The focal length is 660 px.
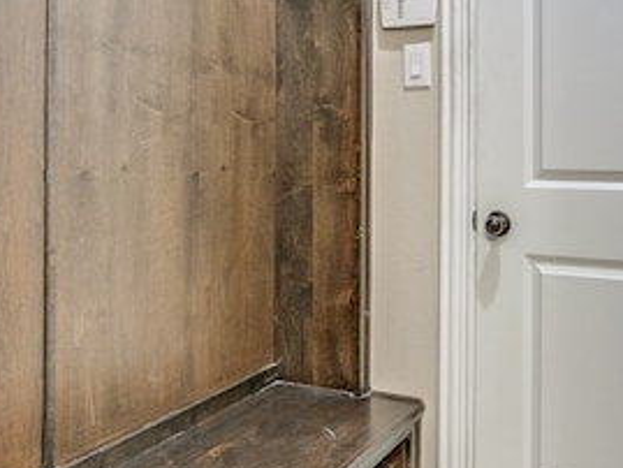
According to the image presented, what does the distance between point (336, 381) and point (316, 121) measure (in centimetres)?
72

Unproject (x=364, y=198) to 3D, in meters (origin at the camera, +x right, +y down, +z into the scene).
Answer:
(0.15, -0.10, 1.82)

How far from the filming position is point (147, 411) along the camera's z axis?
1.54 m

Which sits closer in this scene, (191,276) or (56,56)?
(56,56)

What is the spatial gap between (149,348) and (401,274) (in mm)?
689

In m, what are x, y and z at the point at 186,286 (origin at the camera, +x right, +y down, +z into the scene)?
(-0.29, 0.12, 1.61)

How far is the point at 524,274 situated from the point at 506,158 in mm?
297

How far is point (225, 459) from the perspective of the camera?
1.52m

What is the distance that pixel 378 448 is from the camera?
1600 mm

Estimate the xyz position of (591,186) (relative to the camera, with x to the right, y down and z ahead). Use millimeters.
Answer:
(680, -116, 1544)

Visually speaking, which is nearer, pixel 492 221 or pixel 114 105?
pixel 114 105

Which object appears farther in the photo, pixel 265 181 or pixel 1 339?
pixel 265 181

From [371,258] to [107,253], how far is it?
2.42 ft

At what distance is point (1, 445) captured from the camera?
49.6 inches

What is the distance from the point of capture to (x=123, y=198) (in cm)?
144

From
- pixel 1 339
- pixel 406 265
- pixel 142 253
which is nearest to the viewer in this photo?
pixel 1 339

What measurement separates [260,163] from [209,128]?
23cm

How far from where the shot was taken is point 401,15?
68.0 inches

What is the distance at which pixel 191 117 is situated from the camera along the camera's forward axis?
1.59 meters

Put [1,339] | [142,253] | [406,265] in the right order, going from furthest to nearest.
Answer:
[406,265] > [142,253] > [1,339]

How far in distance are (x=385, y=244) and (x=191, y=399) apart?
0.64 meters

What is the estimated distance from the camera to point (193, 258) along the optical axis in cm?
163

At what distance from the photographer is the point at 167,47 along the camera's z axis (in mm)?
1504
